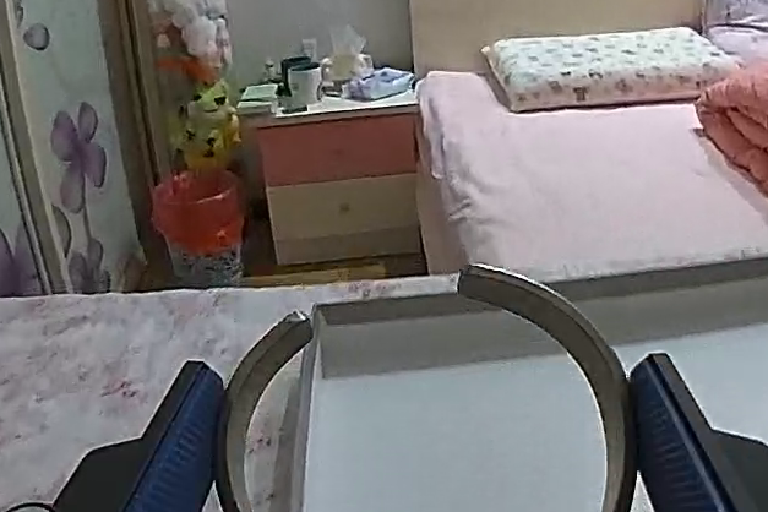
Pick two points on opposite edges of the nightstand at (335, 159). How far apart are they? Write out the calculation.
Actual span ~ 46.8 cm
Opposite edges: (329, 97), (345, 259)
Apparent span = sqrt((345 - 329)**2 + (259 - 97)**2) = 163 px
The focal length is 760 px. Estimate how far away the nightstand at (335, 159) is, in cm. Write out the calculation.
Depth = focal length * actual span / apparent span = 760 * 46.8 / 163 = 218.2 cm
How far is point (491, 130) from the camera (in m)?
1.778
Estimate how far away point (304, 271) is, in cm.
212.2
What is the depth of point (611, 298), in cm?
42.0
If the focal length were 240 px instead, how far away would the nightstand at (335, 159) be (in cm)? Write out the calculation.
Depth = focal length * actual span / apparent span = 240 * 46.8 / 163 = 68.9 cm
